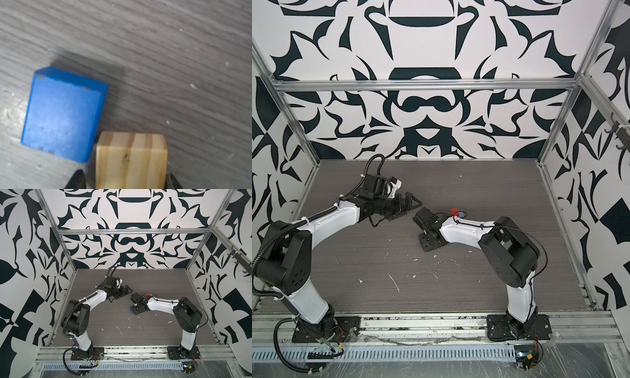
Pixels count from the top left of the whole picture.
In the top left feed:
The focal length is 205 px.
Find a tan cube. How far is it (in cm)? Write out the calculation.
Location: (129, 173)
Endpoints: (95, 173), (165, 176)
Size in the image = sqrt((165 - 95)^2 + (176 - 173)^2) = 70 px
Physical size ≈ 2.8 cm
Depth = focal length * physical size / size in the image = 205 * 2.8 / 70 = 8.2 cm
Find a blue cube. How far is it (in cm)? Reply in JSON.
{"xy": [63, 113], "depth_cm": 8.0}
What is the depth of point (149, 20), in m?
0.09
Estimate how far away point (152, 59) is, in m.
0.09
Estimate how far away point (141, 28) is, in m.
0.09
